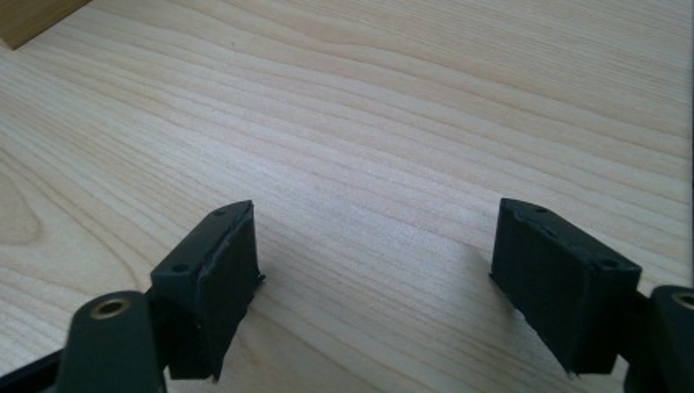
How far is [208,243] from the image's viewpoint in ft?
0.224

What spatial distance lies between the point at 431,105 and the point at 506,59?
0.145 ft

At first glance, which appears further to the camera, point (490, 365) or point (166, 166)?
point (166, 166)

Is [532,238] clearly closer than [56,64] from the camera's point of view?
Yes

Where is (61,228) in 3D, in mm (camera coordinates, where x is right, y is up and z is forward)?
(-90, -10, 112)

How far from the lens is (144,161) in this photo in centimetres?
12.5

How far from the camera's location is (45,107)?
138 millimetres

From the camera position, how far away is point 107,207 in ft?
0.380

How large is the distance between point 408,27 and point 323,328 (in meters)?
0.135

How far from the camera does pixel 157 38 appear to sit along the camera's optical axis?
0.158 meters

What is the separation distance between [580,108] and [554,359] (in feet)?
0.313

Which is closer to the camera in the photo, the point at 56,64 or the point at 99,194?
the point at 99,194

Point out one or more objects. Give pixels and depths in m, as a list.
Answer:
- box (36, 18): 0.154 m

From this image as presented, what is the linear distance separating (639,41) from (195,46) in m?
0.196

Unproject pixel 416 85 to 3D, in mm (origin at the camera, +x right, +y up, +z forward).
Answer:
(28, 44, 143)

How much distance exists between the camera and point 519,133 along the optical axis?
0.131 m

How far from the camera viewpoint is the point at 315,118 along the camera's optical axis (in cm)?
13.4

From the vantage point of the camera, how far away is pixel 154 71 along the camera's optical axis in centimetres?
14.8
